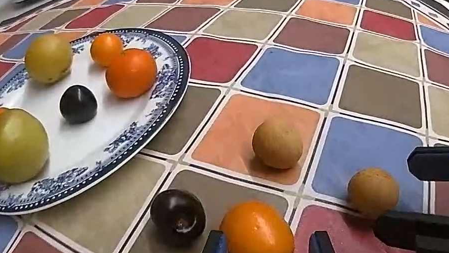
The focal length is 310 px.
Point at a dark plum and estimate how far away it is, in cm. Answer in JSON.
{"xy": [177, 218], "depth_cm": 13.0}
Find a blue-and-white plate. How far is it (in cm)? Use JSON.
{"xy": [171, 82], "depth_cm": 20.8}
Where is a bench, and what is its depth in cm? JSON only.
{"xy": [397, 82], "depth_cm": 23.7}
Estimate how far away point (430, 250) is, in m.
0.095
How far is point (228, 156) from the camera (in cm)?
18.1
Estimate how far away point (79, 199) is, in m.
0.158
